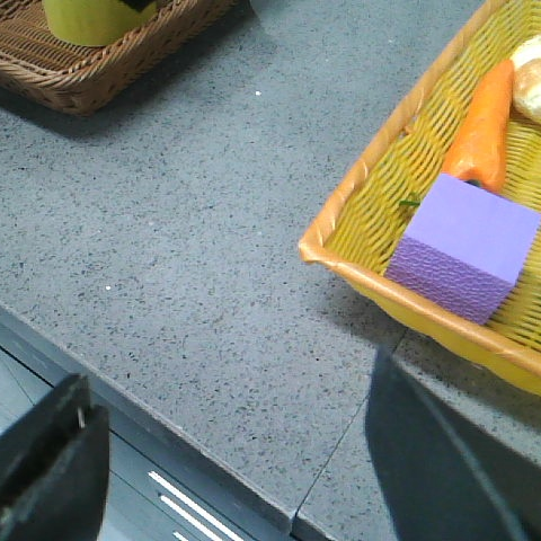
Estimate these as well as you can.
Question: If your eyes travel down the frame, which of the purple block located at column 462, row 250 or the carrot is the final one they meet?
Answer: The purple block

Question: After the wrist spins the camera 180 degrees about its viewing axis, where does the purple block located at column 462, row 250 appear, left or right?
Answer: Left

Question: If the next step is backing off from the carrot, which way, right or left in the camera image, should the gripper head?
Answer: Left

Question: Would you be wrong to say the carrot is in neither the centre nor the left of the picture?
Answer: No

Question: Does a band rising from the image's bottom edge touch the purple block located at column 462, row 250 before it touches the carrot?
Answer: Yes

Question: With the camera held level facing north, which way from centre lies the purple block located at column 462, row 250, east or west?
Answer: East

